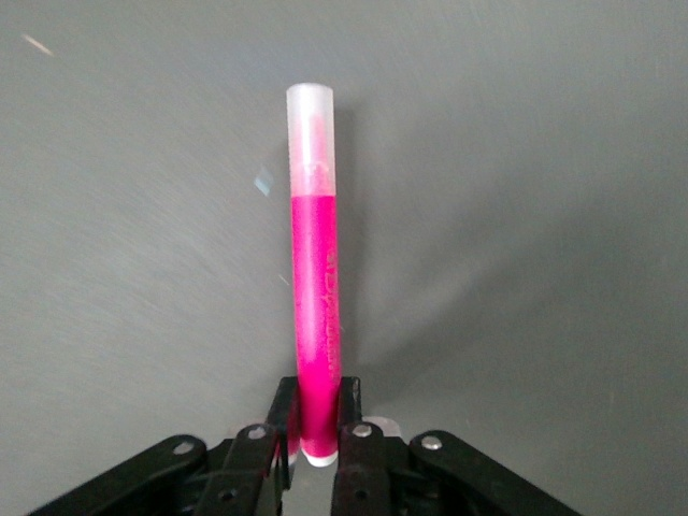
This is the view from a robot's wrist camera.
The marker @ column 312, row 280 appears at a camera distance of 13.7 cm.
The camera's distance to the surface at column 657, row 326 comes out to 17.4 cm.
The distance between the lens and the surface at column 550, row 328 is 17.3 cm.
